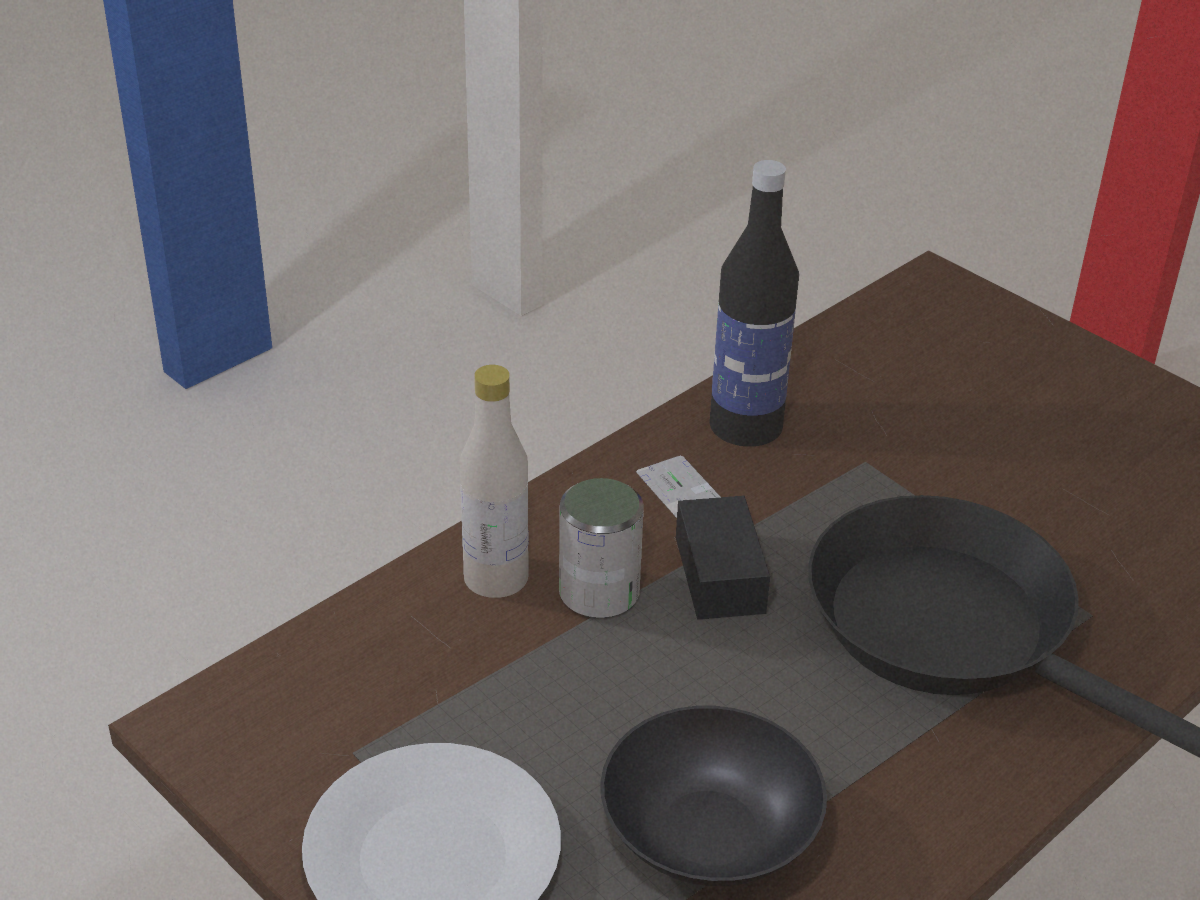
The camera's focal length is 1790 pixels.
Does the camera see the plate at (432, 829) at a greater distance than the bottle at (755, 321)? Write 1 for yes and 0 for no. 0
Is the pan at (960, 604) more distant from the camera than 3 m? Write 1 for yes and 0 for no. 0
Which is farther from the spot the photo was taken from, the surface at (480, 22) or the card at (676, 482)? The surface at (480, 22).
As seen in the photo, which lies farther from the camera: the surface at (1002, 126) or the surface at (978, 589)? The surface at (1002, 126) is more distant.
I'd like the distance from the camera to the surface at (945, 674). Report lengths in meters. I'd estimate 1.57 m.
Does the surface at (610, 457) lie beyond 0.91 m of the camera? Write 1 for yes and 0 for no. 1
How far away does the surface at (941, 533) sit from the point where this was shot? Report lengths in meters. 1.69 m.
Tell me the distance between the bottle at (755, 321) and the plate at (432, 829). Report lengths in meters. Around 0.59 m, point to point.
